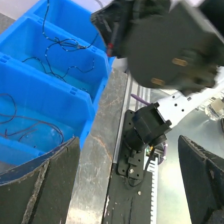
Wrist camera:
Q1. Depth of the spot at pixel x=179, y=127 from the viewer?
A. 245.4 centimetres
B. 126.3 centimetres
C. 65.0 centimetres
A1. C

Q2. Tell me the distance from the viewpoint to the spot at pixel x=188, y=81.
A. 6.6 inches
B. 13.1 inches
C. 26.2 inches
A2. A

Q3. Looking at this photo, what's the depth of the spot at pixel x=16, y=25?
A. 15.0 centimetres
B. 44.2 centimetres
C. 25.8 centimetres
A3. B

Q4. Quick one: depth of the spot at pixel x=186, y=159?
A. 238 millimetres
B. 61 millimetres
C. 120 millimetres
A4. C

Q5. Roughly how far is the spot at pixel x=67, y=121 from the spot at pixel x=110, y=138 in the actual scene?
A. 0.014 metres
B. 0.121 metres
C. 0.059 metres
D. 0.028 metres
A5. B

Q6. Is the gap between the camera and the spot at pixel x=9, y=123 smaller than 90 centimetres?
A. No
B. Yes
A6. B

